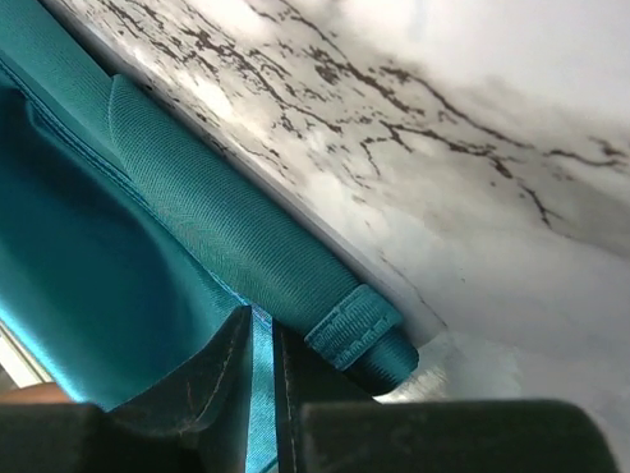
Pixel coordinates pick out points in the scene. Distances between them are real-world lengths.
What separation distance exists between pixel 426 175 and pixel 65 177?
0.457 ft

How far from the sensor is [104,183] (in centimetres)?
16.2

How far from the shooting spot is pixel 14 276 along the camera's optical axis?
14.5 centimetres

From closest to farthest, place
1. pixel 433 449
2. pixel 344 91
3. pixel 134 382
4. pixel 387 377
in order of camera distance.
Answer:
pixel 433 449, pixel 344 91, pixel 387 377, pixel 134 382

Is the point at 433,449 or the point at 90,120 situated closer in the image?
the point at 433,449

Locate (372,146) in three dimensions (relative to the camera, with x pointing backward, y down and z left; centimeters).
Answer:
(-6.7, -1.2, -0.7)

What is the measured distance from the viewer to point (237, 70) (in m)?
0.078

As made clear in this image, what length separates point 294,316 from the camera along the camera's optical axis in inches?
4.00

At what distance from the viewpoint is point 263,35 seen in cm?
6.7

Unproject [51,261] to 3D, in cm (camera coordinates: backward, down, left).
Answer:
(-14.9, 0.8, 8.1)

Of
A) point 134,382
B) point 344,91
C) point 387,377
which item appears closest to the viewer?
point 344,91

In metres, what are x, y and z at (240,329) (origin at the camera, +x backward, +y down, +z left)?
(-0.124, 0.023, 0.019)

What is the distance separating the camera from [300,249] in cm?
10.0

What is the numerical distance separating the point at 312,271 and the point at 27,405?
68 mm

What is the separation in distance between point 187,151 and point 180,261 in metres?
0.055

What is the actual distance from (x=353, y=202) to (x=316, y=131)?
0.044 ft

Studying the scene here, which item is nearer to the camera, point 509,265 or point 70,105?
point 509,265

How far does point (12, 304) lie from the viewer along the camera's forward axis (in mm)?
143

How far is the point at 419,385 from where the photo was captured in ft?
0.380

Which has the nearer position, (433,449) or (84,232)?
(433,449)

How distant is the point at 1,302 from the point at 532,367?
0.143 metres

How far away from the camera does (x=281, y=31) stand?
6.4 centimetres
